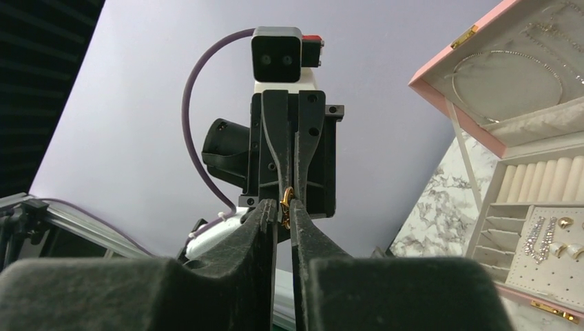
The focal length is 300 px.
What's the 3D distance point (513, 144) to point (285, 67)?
approx. 13.3 inches
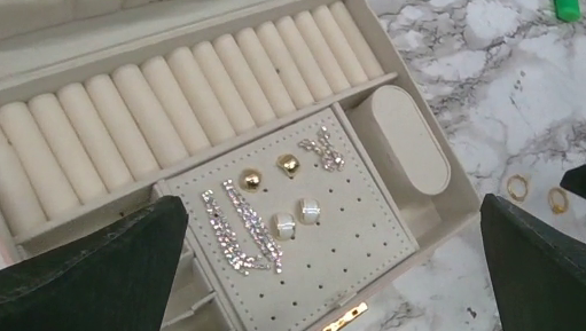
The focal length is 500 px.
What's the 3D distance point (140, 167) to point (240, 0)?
approx. 4.2 inches
